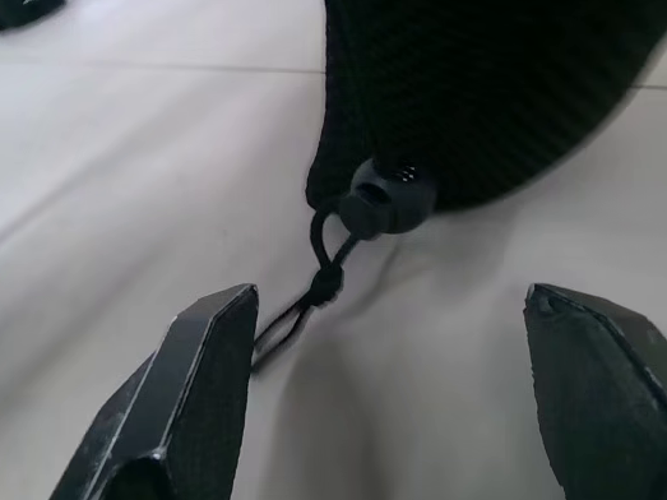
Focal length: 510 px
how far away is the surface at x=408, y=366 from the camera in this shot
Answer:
106 mm
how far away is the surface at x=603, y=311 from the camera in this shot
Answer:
78 mm
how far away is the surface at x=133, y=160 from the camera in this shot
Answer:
204 mm
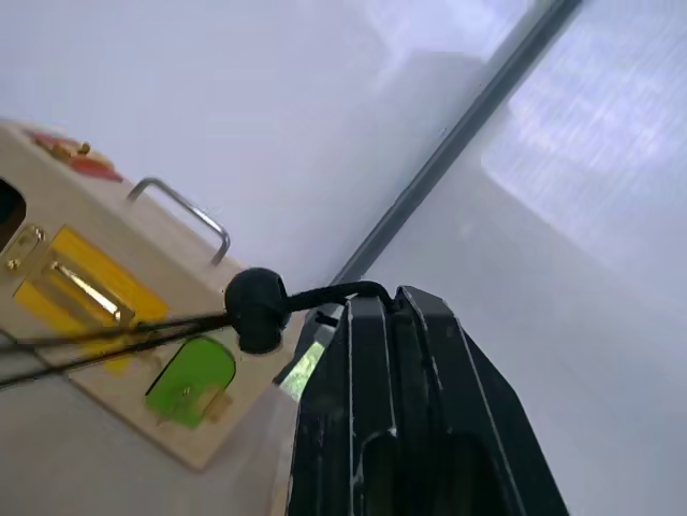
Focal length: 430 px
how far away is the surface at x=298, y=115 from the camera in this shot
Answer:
641 mm
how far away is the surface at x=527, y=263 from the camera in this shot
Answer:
653 mm
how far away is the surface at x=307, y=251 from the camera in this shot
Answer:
701 mm
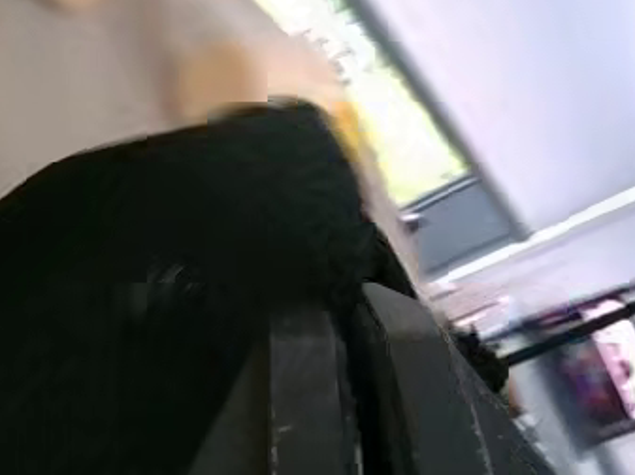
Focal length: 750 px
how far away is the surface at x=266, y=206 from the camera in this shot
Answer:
109 mm
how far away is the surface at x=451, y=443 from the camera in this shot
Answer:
67 mm
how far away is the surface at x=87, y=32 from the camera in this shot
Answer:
383 mm
